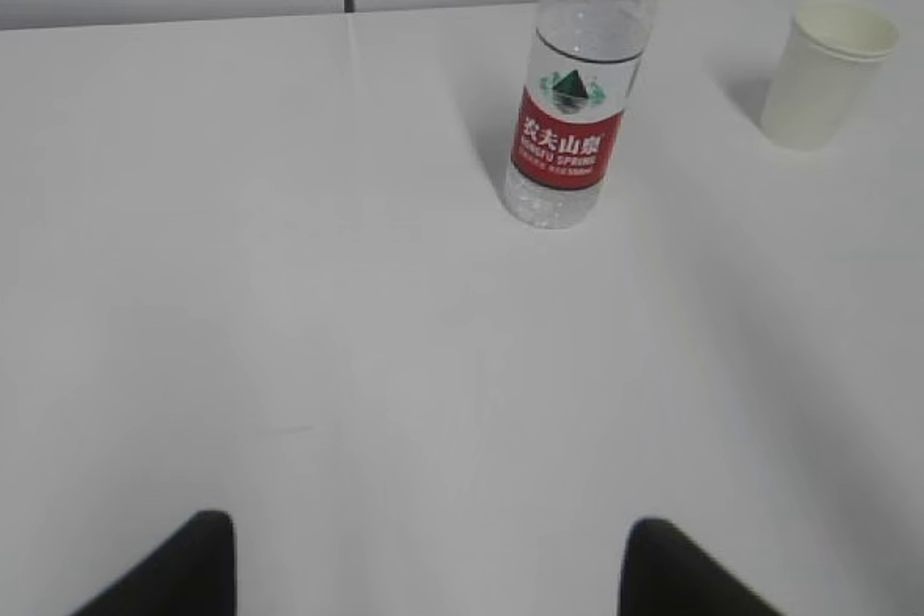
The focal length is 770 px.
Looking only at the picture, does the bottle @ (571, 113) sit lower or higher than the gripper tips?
The bottle @ (571, 113) is higher in the picture.
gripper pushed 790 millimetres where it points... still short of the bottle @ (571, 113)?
no
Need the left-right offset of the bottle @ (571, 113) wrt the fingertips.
About 7.5 centimetres to the right.
